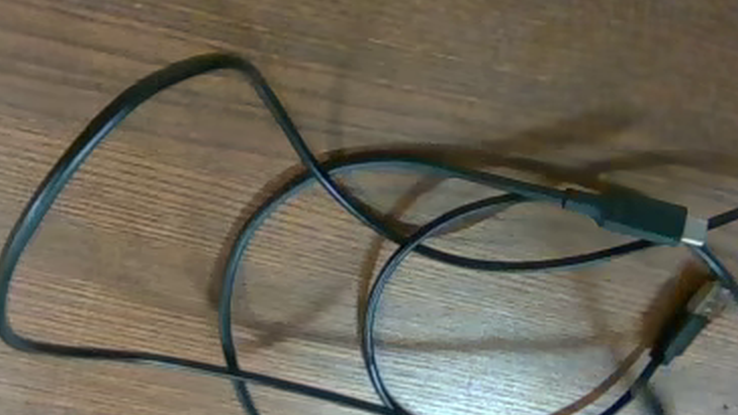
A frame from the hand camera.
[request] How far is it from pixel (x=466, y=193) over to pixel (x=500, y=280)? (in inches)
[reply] About 1.4 inches.
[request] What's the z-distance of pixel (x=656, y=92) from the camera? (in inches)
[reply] About 8.7 inches.
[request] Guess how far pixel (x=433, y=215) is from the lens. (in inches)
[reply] About 8.7 inches.
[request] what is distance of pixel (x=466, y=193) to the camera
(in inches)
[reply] About 8.7 inches.
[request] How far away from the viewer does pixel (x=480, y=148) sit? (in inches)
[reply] About 8.5 inches.
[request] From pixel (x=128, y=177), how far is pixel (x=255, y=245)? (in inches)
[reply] About 1.8 inches.
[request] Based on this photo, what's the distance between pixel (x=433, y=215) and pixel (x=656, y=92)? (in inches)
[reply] About 3.1 inches.
